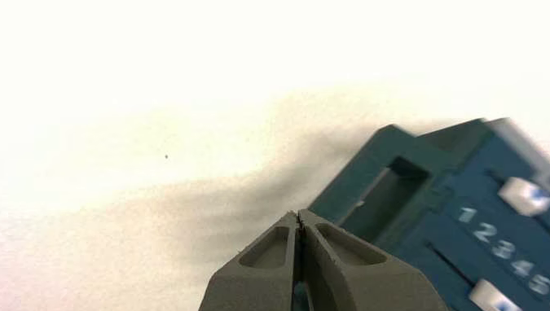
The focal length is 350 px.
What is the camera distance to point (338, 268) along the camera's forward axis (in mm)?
86

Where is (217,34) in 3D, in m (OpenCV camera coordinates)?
(-0.045, -0.096, 0.282)

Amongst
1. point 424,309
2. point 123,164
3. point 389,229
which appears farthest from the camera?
point 123,164

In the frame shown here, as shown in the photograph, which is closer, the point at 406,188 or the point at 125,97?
the point at 406,188

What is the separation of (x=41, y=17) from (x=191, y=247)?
211 millimetres

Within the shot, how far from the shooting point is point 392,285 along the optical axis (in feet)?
0.25

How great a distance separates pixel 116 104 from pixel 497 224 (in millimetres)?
269

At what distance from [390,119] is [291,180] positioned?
0.315 feet

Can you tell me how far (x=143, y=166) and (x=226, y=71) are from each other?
97mm

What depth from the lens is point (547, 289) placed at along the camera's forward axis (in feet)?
0.66

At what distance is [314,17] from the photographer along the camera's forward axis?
0.29m

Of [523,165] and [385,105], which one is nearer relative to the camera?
[523,165]

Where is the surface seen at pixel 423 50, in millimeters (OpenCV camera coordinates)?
(125, -89, 298)

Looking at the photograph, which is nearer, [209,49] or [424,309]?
[424,309]

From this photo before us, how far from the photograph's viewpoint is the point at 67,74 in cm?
26.8

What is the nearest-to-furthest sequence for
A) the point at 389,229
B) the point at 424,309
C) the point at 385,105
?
the point at 424,309
the point at 389,229
the point at 385,105

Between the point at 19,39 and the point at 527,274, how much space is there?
38.0 centimetres

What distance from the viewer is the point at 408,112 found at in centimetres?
29.1

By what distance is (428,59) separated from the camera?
29.8 cm

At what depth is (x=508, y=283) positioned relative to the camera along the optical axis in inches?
7.80

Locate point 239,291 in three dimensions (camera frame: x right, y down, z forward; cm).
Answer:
(-0.8, 2.9, 7.5)

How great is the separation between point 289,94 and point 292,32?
5.2 centimetres

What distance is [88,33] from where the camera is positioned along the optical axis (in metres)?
0.27
